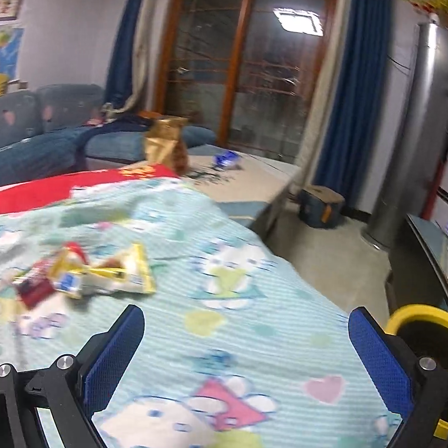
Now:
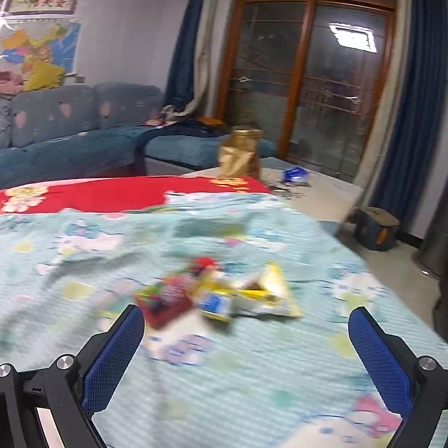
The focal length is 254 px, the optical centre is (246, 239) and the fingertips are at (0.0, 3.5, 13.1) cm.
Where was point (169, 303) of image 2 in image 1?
[33, 284]
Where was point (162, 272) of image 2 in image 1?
[38, 259]
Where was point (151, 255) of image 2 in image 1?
[32, 245]
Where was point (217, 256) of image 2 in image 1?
[88, 240]
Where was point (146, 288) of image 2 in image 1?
[19, 272]
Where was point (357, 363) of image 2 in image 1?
[207, 343]
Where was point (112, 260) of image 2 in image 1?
[5, 253]
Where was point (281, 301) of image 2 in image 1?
[131, 277]
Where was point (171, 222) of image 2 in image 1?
[57, 213]
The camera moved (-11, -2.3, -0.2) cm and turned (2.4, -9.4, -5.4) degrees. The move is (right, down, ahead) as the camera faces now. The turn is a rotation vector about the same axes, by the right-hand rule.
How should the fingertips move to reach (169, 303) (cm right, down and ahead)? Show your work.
Match in image 1: (33, 284)
Lens distortion: too large to triangulate
Depth by eye ≈ 21.3 cm
Right of the camera ≈ -6.9 cm
Down from the camera ≈ 5.7 cm
Offset = (right, down, depth) − fingertips = (-6.9, 5.7, 21.3) − (0.0, 3.5, 13.1) = (-6.9, 2.2, 8.2) cm
Would the fingertips close on that exact spot? no
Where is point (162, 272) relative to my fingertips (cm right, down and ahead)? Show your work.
Match in image 1: (38, 259)
Lens distortion: too large to triangulate
Depth by eye ≈ 25.0 cm
Right of the camera ≈ -8.7 cm
Down from the camera ≈ 3.4 cm
Offset = (right, down, depth) − fingertips = (-8.7, 3.4, 25.0) − (0.0, 3.5, 13.1) = (-8.7, -0.1, 11.9) cm
Would the fingertips close on that exact spot? no
